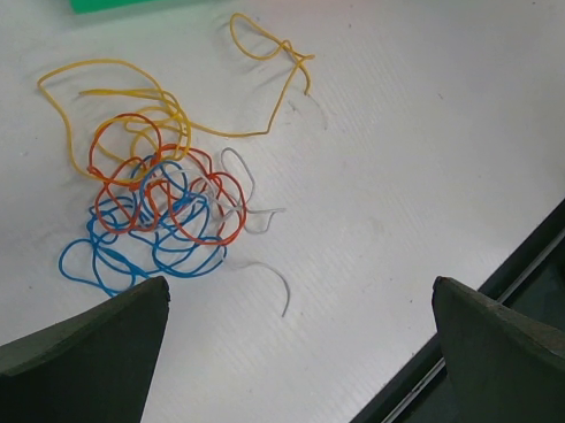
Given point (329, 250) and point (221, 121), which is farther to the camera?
point (329, 250)

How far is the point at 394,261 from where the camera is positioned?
0.379 metres

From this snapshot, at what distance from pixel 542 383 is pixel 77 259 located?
28.2cm

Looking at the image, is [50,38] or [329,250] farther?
[329,250]

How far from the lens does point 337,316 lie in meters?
0.359

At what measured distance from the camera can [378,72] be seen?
0.377 metres

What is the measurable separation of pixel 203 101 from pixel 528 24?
1.100 ft

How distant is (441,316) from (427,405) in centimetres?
29.8

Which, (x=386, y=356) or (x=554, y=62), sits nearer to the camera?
(x=386, y=356)

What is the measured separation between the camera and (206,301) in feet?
1.059

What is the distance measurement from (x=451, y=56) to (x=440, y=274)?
0.195m

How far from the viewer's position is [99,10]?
0.996ft

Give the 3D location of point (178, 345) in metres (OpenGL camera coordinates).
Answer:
(-0.072, -0.094, -0.316)

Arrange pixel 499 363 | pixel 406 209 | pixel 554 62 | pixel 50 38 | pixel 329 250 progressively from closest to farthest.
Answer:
pixel 499 363, pixel 50 38, pixel 329 250, pixel 406 209, pixel 554 62

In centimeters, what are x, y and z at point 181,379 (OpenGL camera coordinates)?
(-7.1, -11.9, -31.5)

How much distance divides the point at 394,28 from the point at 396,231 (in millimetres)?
172

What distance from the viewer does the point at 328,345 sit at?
356mm

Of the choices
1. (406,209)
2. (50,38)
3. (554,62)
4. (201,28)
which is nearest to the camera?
(50,38)

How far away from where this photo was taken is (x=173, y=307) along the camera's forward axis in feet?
1.033

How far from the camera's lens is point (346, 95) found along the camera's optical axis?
366mm

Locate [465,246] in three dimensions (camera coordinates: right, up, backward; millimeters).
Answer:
(169, -32, -406)

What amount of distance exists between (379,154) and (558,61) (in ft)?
0.788

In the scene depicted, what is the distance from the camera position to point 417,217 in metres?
0.388
